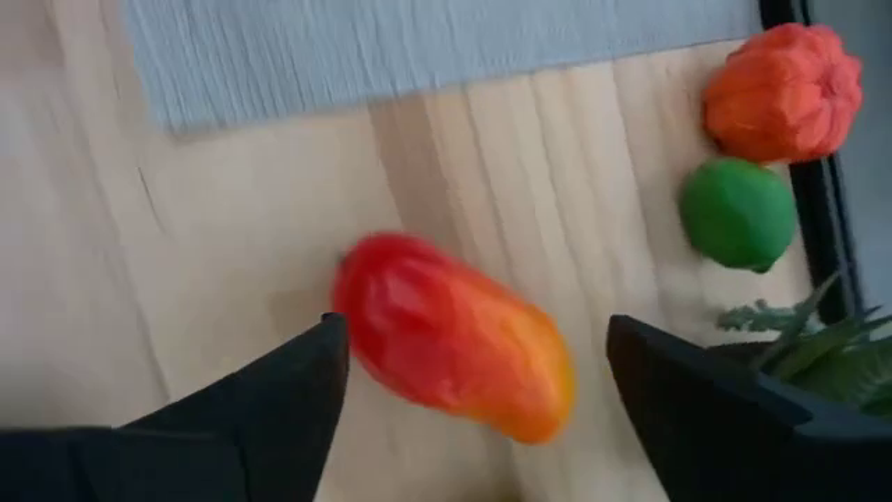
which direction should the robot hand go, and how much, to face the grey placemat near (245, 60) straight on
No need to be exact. Translate 94 mm left and 65 mm up.
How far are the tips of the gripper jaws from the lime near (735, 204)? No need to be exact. 202 mm away.
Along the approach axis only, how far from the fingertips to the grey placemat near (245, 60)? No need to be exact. 111 mm.
